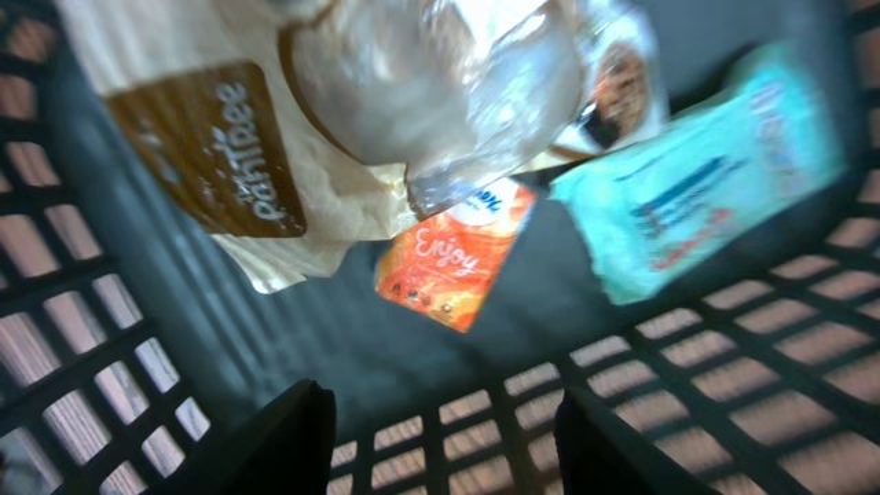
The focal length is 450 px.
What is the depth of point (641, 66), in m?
0.181
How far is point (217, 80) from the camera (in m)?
0.159
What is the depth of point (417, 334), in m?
0.238
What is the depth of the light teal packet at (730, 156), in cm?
21.0
